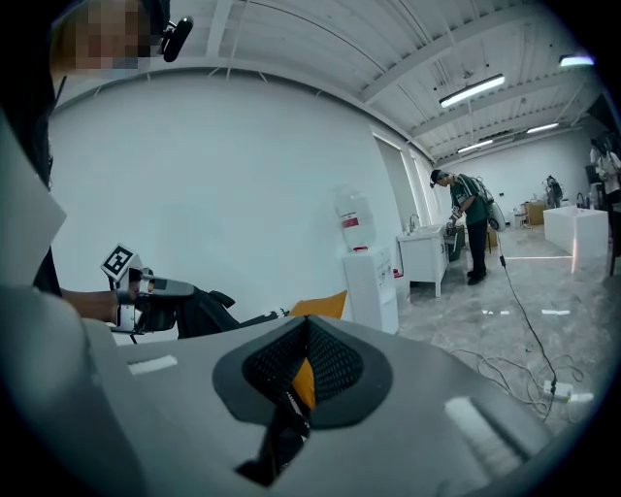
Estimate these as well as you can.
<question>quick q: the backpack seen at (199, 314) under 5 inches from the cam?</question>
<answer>No</answer>
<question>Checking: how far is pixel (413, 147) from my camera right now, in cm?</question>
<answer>Roughly 276.5 centimeters from the viewpoint.</answer>
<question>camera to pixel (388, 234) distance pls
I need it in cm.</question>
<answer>That's 160.5 centimeters.</answer>
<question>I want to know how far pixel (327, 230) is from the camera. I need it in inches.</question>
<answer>The depth is 45.3 inches.</answer>
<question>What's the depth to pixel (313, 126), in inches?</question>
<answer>About 47.6 inches.</answer>
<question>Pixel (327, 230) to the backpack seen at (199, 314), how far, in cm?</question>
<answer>It comes to 102.8 centimeters.</answer>
